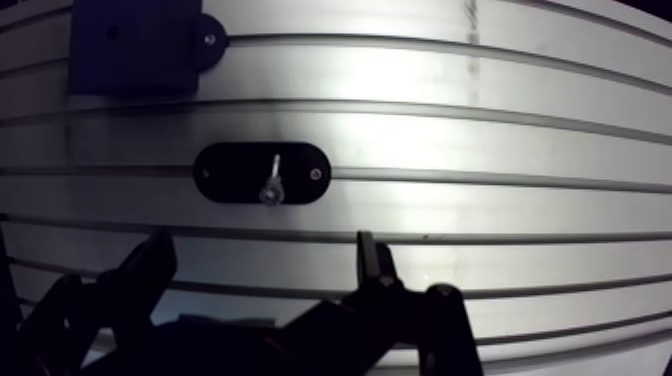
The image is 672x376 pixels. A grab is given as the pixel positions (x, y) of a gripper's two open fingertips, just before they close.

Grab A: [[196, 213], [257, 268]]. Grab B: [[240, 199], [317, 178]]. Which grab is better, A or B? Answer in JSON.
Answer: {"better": "B", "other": "misses"}

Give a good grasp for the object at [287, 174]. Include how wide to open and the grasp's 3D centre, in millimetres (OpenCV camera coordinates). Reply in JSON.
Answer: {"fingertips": [[270, 134], [277, 227]], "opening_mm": 64, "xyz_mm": [-40, -11, 261]}

